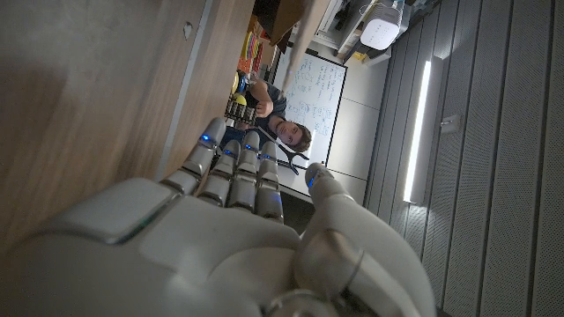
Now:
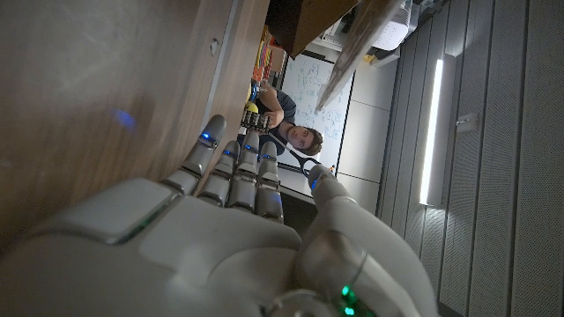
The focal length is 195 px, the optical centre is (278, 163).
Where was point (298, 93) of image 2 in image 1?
[289, 88]
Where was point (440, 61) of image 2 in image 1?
[428, 62]
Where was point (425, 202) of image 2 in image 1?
[408, 199]
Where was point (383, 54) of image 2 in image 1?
[375, 53]
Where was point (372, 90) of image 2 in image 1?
[363, 88]
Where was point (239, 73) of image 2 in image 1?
[221, 61]
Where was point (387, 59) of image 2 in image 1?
[378, 58]
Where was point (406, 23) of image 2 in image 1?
[397, 23]
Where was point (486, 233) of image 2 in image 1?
[463, 230]
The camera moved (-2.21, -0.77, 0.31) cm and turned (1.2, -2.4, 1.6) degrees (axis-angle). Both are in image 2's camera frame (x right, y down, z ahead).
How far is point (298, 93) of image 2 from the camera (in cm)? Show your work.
In image 1: (289, 88)
Lens distortion: small, but non-square pixels can throw off triangulation
Depth by eye: about 212.2 cm
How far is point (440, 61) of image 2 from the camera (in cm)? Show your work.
In image 1: (428, 62)
Lens distortion: small, but non-square pixels can throw off triangulation
Depth by eye: about 175.4 cm
